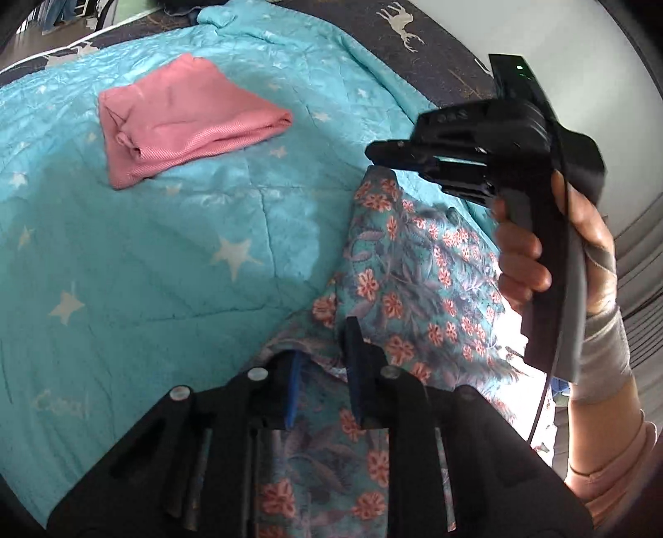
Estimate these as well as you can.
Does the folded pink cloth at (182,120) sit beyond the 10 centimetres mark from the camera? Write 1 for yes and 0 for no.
1
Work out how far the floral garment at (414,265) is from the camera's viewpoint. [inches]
Approximately 7.1 inches.
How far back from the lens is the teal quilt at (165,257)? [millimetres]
Approximately 117 millimetres.
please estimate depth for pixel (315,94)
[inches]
Approximately 13.6 inches.
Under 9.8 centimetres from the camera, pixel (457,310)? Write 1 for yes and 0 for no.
0
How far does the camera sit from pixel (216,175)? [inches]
Approximately 6.7 inches.
